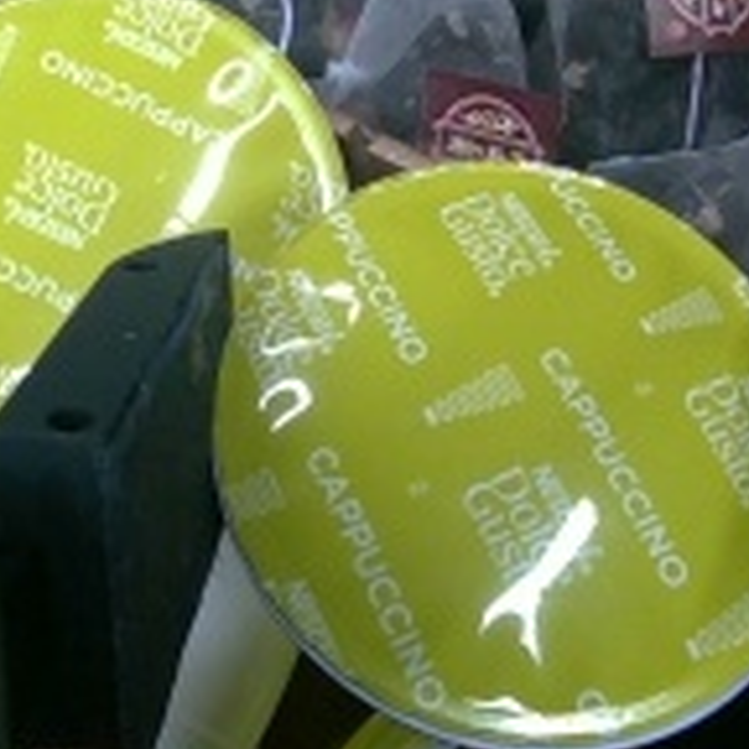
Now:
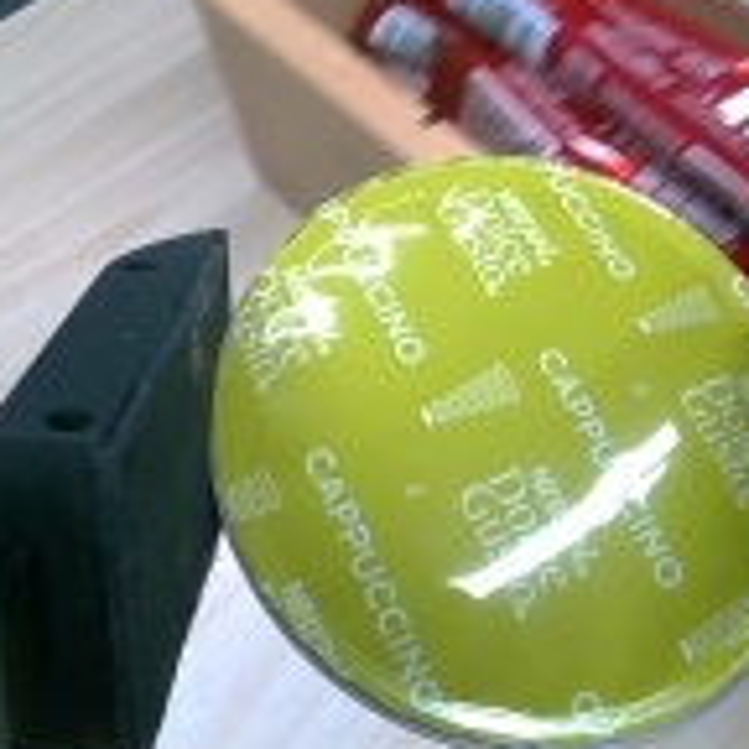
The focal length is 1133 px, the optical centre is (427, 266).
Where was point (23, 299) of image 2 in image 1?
out of view
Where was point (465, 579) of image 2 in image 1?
moved
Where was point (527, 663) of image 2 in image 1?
moved
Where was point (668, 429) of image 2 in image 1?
moved
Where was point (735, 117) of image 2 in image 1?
out of view
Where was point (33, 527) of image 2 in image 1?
on the gripper
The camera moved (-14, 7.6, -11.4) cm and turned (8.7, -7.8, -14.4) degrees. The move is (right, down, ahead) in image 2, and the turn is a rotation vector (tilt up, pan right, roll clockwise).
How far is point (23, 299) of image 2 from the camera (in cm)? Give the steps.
Same point in image 1: out of view, so can't triangulate
Depth by eye ≈ 31.6 cm
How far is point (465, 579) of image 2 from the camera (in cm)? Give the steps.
Same point in image 1: it moved, so can't triangulate
Depth by eye ≈ 7.7 cm
